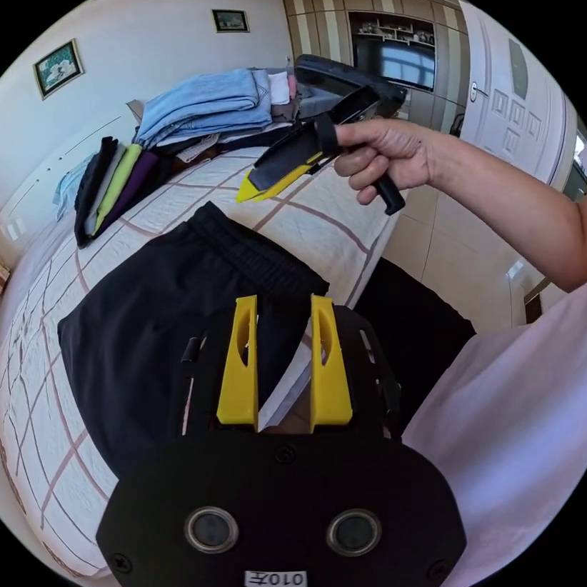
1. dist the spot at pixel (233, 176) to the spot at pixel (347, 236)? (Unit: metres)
0.420
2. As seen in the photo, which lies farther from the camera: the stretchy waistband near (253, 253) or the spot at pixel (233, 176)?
spot at pixel (233, 176)
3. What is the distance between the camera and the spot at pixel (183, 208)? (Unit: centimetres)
48.9
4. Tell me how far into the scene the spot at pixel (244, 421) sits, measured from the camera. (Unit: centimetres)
5.8
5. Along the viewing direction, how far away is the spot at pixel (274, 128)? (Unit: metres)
0.652
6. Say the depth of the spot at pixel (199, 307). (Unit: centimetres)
24.6
